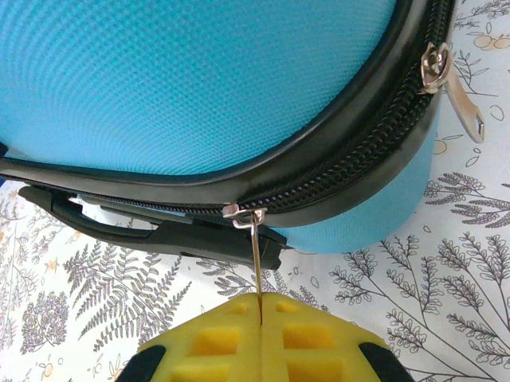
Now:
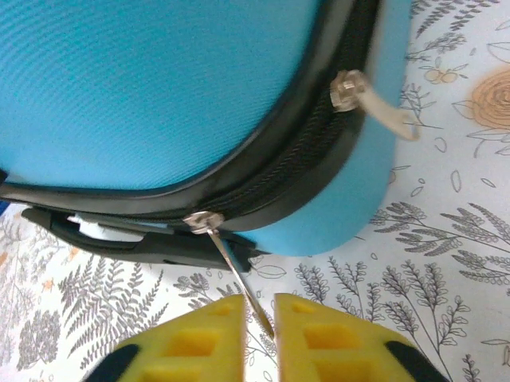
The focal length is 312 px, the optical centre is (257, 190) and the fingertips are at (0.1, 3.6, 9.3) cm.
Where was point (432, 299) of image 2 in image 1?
[497, 273]
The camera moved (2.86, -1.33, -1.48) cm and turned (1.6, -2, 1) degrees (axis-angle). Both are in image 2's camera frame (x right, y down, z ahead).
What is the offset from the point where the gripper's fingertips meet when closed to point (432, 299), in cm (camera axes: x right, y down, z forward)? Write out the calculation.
In image 1: (497, 273)
Lens distortion: small
With the camera's turn undone = (497, 273) rotated by (-1.6, 2, -1) degrees = (518, 280)
Parallax in x = 518 − 432 = 86 px
Pixels from centre = 518 − 257 = 261 px
Depth = (focal length × move right − pixels from centre × move ahead) ÷ parallax = (312 × 2.86 − 261 × (-1.48)) ÷ 86 = (892.32 − (-386.28)) ÷ 86 = 1278.6 ÷ 86 = 14.9 cm
Right of the camera ≈ 8.5 cm
Down from the camera ≈ 5.3 cm
From the fingertips = (right, down, depth) − fingertips = (8.5, 5.3, 14.9) − (0.1, 3.6, 9.3) = (8.4, 1.7, 5.6) cm
Between the fingers? no
